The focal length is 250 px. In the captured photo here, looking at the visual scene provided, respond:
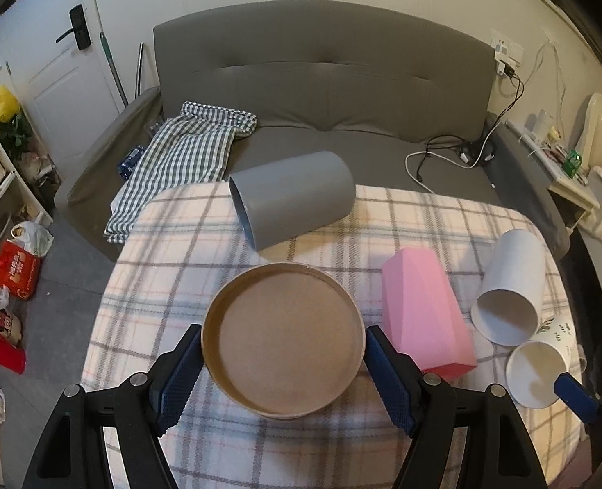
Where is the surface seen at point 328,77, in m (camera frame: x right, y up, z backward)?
(0.091, 0.512, -0.649)

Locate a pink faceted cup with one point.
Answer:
(425, 310)

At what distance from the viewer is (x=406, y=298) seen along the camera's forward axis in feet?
0.508

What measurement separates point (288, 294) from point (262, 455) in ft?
0.405

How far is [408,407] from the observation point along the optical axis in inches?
2.46

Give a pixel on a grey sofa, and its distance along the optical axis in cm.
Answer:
[335,97], 69.2 cm

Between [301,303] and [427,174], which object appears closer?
[301,303]

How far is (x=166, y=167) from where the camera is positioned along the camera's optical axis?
0.573 m

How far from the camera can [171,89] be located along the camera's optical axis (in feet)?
2.213

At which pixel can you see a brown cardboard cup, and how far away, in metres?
(283, 345), 0.106 metres

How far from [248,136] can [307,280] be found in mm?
712

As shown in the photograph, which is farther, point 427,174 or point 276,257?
point 427,174

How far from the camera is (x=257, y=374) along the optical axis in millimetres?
97

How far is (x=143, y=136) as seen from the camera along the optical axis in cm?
67.8

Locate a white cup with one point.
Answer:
(511, 290)

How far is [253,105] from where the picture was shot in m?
0.728

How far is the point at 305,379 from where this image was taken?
0.096m

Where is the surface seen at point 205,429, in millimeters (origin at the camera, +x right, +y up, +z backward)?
(-68, -134, -137)

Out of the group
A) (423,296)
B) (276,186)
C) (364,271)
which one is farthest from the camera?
(364,271)

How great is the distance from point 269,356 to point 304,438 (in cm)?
9.5

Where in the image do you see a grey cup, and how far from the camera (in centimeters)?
(294, 198), 19.7 centimeters

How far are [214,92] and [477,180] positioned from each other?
2.942ft
